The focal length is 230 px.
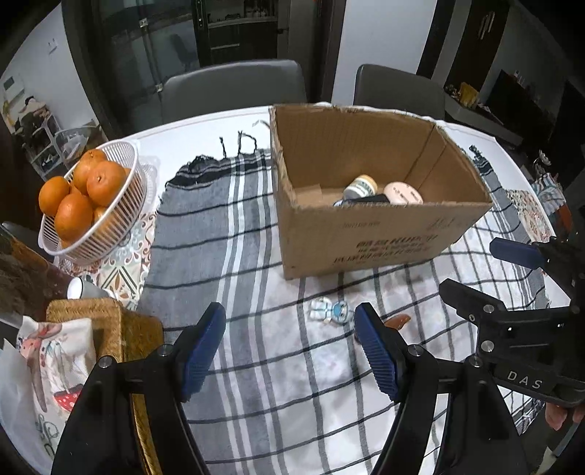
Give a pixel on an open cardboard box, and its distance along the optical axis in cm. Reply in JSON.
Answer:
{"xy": [380, 234], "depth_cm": 19.3}

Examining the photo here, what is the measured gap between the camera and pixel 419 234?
0.662 ft

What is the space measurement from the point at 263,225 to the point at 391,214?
0.19 m

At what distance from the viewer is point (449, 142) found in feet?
0.71

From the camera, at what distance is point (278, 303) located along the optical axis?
0.27 m

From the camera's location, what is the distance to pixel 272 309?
26.4 cm

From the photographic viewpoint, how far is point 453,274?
291 millimetres

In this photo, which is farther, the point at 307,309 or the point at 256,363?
the point at 307,309

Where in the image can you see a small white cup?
(82, 289)

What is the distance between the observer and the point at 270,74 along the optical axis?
42.9 cm

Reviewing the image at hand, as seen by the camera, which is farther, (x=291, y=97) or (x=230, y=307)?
(x=291, y=97)

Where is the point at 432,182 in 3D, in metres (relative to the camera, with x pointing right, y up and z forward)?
(0.212, 0.098, 0.275)

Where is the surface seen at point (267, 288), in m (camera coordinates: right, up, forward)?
(-0.028, -0.049, 0.276)

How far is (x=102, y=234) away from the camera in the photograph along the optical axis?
0.25 metres

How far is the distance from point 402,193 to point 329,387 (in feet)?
0.91

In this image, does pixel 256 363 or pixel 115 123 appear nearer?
pixel 256 363

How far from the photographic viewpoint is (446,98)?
1.68 m

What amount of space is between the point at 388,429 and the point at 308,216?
0.28 meters

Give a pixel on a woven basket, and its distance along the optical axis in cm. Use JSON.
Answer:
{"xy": [106, 329], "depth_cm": 15.2}

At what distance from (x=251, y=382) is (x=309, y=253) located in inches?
6.43
